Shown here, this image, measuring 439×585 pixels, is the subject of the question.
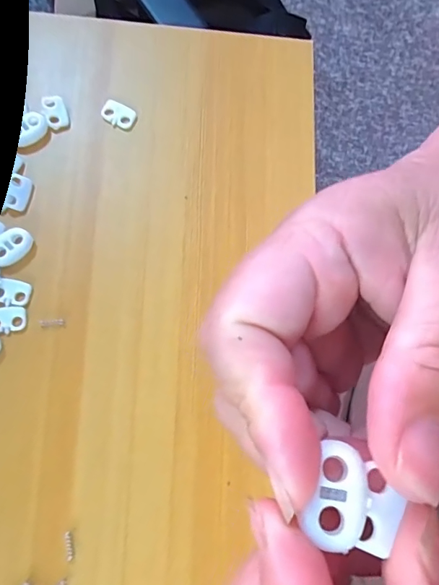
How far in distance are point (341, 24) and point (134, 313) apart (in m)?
0.98

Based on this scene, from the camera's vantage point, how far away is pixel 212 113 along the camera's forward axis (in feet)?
0.86

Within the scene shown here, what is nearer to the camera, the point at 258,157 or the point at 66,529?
the point at 66,529

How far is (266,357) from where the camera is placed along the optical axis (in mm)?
99

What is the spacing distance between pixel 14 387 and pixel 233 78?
20.9 cm

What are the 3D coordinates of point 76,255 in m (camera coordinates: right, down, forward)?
(-0.074, -0.019, 0.235)

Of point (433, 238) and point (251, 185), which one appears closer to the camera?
point (433, 238)

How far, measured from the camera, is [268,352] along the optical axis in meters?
0.10

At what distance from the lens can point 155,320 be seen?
0.23 meters

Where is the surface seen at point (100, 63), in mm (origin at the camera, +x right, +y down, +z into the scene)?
(-69, -132, 263)

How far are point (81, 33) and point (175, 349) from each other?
0.19 m

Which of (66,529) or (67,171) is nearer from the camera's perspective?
(66,529)

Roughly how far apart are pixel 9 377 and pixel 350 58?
0.97 m

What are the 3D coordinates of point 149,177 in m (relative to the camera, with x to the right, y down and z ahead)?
(-0.039, -0.063, 0.249)

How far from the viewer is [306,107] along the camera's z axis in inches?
10.61

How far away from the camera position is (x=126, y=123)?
25.4cm

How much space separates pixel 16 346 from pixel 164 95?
0.526ft

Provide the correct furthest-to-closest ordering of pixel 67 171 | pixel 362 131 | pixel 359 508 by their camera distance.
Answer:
1. pixel 362 131
2. pixel 67 171
3. pixel 359 508

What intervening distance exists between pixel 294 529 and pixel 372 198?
7.8cm

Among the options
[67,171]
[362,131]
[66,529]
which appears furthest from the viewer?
[362,131]

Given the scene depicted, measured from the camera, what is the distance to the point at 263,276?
105 mm

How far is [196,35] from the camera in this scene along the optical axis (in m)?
0.27

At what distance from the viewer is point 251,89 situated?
26.9 cm
